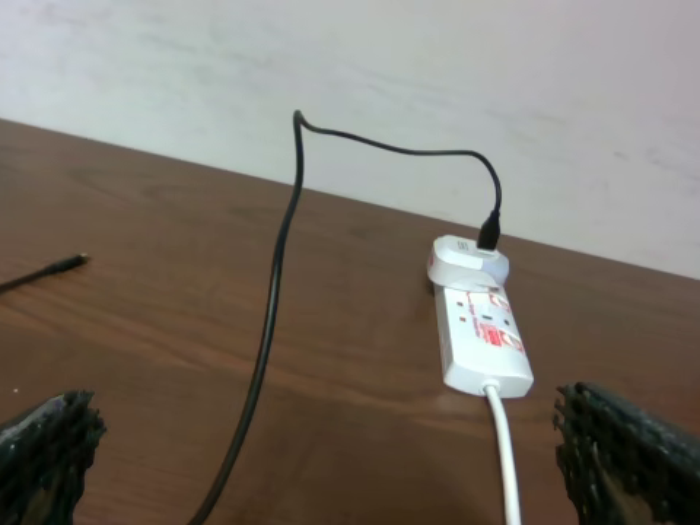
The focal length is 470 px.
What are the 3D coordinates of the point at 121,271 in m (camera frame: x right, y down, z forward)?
(-0.194, 0.008, 0.388)

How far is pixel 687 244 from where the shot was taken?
635mm

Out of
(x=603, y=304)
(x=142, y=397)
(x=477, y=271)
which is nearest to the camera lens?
(x=142, y=397)

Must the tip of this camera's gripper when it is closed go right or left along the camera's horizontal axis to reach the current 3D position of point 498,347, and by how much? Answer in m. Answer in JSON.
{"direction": "right", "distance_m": 0.118}

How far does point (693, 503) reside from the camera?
0.218 ft

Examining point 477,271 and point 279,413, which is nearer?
point 279,413

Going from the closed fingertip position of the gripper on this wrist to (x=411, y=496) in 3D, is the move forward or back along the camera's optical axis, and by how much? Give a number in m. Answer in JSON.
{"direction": "forward", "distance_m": 0.177}

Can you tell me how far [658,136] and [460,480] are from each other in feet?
1.61

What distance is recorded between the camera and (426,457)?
296 millimetres

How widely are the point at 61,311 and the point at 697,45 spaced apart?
0.67 m

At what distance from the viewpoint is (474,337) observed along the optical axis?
37.4 cm

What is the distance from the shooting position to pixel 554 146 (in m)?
0.58

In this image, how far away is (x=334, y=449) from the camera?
287mm

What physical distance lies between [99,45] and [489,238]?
50.1cm

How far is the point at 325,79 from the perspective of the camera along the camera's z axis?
21.83 inches

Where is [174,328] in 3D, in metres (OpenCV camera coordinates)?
(-0.132, 0.050, 0.346)

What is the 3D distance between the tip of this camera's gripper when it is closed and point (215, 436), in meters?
0.21

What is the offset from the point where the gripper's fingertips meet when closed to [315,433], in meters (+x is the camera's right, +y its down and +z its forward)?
(-0.015, 0.072, 0.199)

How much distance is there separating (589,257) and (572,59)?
0.24 metres

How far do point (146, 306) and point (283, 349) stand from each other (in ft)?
0.37

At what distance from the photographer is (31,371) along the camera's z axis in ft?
0.94

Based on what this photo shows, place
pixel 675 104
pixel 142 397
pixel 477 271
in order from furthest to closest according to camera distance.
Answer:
pixel 675 104 > pixel 477 271 > pixel 142 397

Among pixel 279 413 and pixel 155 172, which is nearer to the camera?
pixel 279 413

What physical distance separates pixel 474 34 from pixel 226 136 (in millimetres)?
314

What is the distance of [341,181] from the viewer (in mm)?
617

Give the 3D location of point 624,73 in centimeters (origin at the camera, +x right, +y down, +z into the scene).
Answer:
(30.2, -20.8, 53.9)

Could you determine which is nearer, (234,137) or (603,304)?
(603,304)
